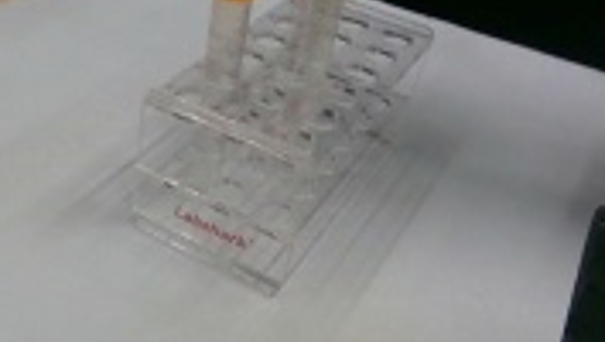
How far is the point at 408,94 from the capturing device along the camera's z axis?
19.88 inches

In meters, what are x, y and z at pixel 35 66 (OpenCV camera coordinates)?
(-0.165, -0.066, 0.443)

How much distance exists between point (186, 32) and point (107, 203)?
0.193 m

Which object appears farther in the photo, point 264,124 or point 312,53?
point 312,53

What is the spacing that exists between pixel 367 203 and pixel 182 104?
13.1 centimetres

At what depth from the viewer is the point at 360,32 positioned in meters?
0.402

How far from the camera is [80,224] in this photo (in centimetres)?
34.2

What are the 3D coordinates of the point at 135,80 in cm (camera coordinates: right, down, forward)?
(-10.4, -5.7, 45.4)

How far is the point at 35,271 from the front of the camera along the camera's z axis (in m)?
0.312

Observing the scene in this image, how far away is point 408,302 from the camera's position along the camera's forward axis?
35.1cm

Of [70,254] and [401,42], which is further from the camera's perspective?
[401,42]

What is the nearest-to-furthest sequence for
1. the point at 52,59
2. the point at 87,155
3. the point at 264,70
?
the point at 264,70 → the point at 87,155 → the point at 52,59

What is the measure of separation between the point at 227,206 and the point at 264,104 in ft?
0.161

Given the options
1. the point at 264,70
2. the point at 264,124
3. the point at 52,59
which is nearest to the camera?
the point at 264,124

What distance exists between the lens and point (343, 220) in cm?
38.7

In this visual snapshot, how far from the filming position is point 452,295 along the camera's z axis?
0.360 meters

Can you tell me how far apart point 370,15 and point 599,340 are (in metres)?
0.344

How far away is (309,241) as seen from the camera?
36.8cm

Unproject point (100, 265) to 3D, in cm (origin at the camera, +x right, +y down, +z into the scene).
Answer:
(-9.0, 4.2, 32.4)

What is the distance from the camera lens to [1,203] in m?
0.341

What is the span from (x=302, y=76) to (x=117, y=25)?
20.5 cm

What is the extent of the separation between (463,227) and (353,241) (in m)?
0.063
